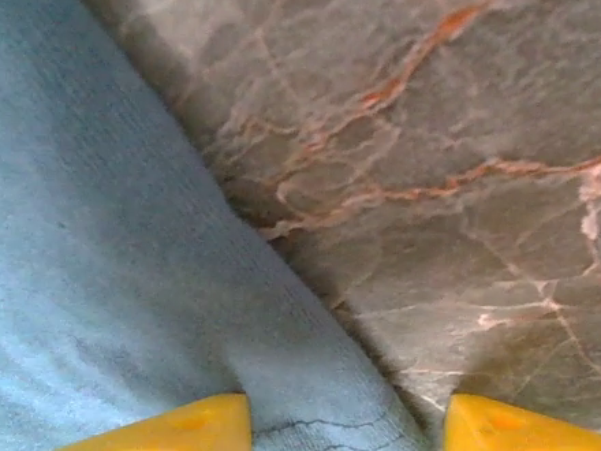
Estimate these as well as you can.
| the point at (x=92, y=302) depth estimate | 8.0 cm |
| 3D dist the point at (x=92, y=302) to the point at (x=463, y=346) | 5.5 cm |
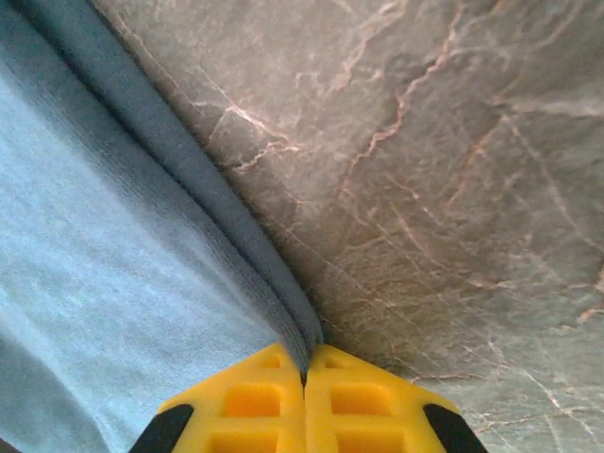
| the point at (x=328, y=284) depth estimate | 8.1 cm |
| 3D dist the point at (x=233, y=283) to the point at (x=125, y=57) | 4.9 cm |
